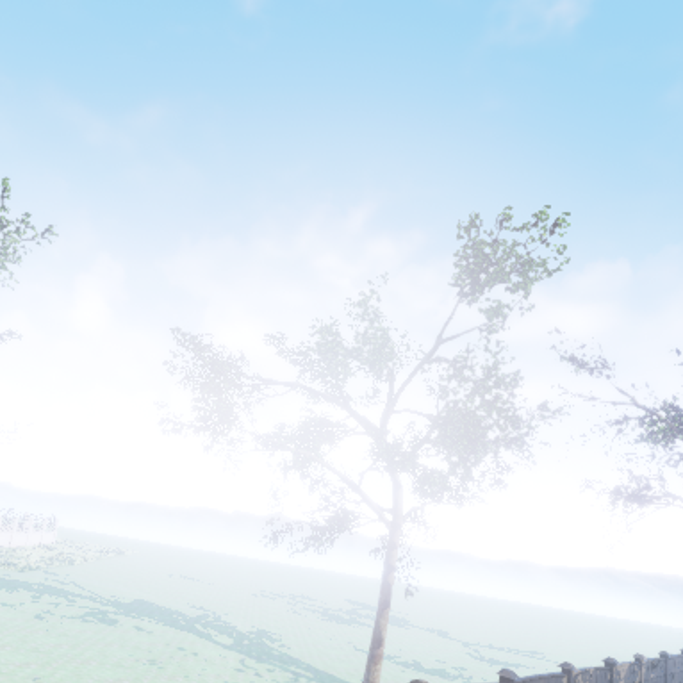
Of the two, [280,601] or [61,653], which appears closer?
[61,653]

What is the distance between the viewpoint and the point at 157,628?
20704mm

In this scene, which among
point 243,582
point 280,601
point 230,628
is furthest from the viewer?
point 243,582

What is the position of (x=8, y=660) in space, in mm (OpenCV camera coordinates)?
(-8905, 8563, 13105)

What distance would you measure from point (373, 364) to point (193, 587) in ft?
87.2

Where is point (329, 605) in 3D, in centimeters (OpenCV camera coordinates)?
(-104, 2001, 4106)

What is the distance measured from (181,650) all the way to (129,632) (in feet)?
8.39

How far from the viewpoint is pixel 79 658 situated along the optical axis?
1455 centimetres

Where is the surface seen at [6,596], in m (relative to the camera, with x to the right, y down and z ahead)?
(-14.27, 10.89, 21.19)

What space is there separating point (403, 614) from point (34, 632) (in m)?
33.6

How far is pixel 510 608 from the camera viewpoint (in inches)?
2810

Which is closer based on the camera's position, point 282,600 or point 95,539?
point 282,600

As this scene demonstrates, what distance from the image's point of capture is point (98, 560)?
143ft

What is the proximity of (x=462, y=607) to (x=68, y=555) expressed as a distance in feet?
137

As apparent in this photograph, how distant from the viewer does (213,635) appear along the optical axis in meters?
21.6

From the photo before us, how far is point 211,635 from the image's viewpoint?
21.5 m

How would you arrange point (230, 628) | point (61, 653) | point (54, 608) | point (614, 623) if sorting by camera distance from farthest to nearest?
1. point (614, 623)
2. point (230, 628)
3. point (54, 608)
4. point (61, 653)

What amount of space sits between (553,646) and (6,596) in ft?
118

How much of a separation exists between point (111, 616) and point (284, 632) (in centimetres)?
886

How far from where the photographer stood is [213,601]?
32.2 metres

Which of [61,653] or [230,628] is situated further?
[230,628]

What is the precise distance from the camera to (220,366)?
23.3 meters

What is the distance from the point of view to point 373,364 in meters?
19.9
